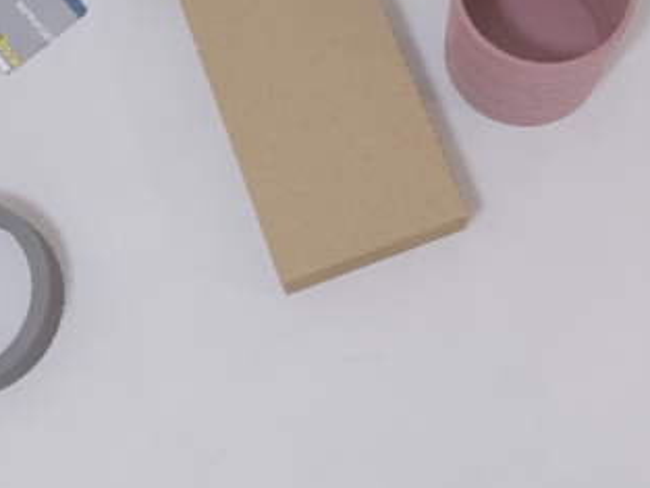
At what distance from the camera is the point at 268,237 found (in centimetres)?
49.9

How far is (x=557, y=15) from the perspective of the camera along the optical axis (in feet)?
1.778

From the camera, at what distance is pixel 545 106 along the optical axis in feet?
1.663

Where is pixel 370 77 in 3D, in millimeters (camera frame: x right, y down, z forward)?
(21, -78, 512)

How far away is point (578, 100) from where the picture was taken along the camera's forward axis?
1.695ft

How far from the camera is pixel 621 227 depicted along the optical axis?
52.2 centimetres

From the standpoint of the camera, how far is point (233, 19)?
52.2 centimetres

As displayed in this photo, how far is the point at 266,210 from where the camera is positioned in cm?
50.2

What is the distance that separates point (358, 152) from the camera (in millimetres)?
505

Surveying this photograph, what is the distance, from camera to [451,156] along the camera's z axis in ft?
1.752
